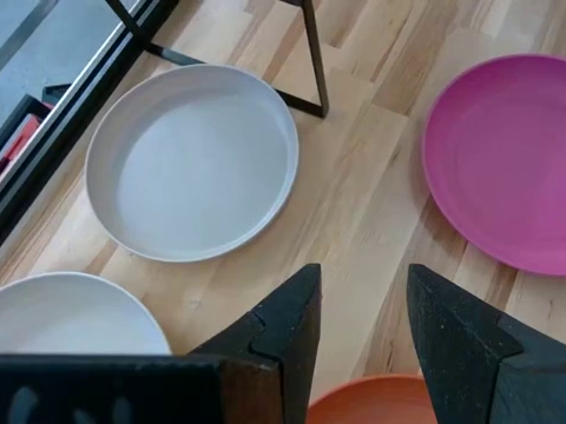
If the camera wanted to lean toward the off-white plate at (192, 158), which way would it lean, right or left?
Left
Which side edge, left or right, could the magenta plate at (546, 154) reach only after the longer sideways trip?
Left
